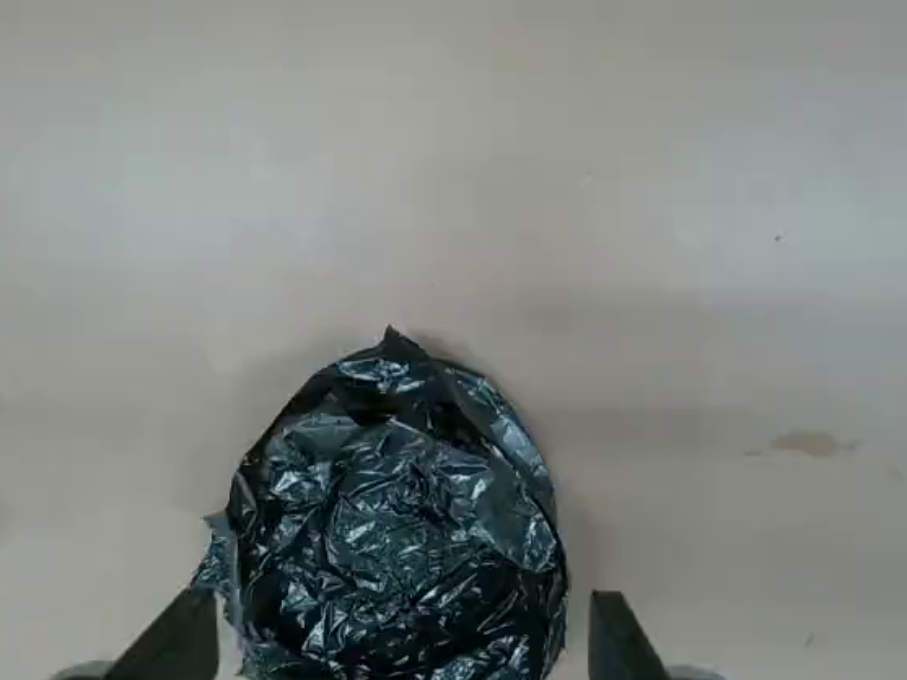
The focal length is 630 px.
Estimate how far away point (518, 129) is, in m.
0.52
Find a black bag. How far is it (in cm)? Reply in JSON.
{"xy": [385, 558], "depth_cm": 58.6}
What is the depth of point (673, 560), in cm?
60.6
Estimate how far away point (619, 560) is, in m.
0.60
